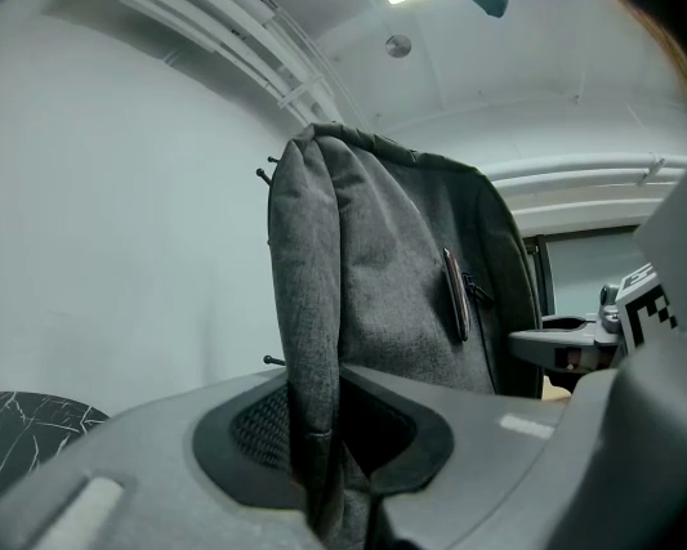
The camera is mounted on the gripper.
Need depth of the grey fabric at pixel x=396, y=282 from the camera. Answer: The camera is 0.133 m from the grey fabric at pixel x=396, y=282.
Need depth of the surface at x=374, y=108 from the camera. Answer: The camera is 1.815 m from the surface at x=374, y=108.
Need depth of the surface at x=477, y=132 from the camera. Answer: The camera is 1.491 m from the surface at x=477, y=132.
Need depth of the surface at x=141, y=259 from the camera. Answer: The camera is 0.582 m from the surface at x=141, y=259.
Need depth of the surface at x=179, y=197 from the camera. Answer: The camera is 0.747 m from the surface at x=179, y=197.
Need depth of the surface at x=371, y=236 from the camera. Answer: The camera is 0.134 m from the surface at x=371, y=236.
